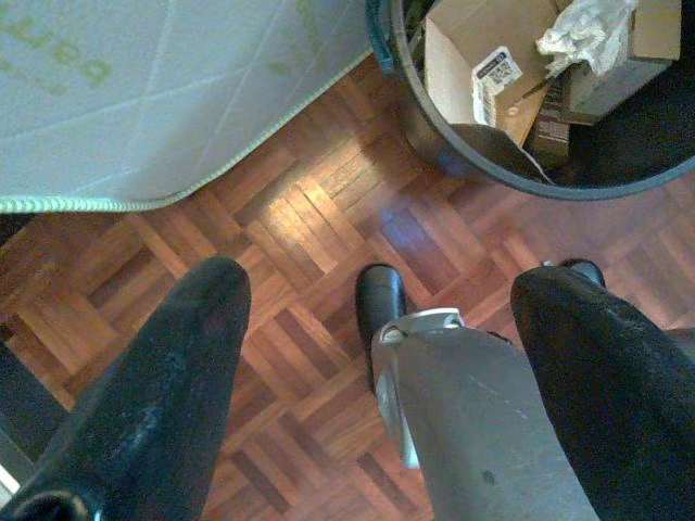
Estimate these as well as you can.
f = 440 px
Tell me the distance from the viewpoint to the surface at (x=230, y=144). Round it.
~21 in.
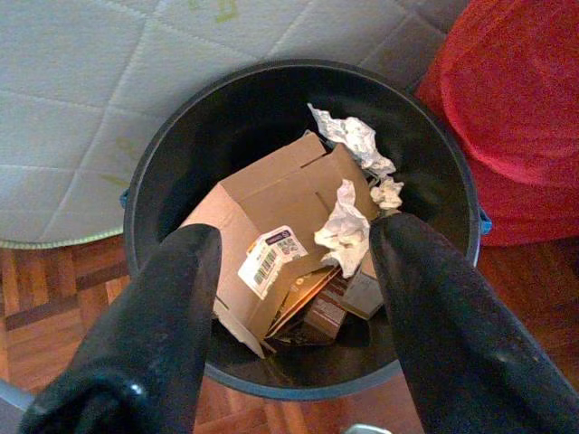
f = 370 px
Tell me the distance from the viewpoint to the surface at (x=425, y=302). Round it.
~3 in.
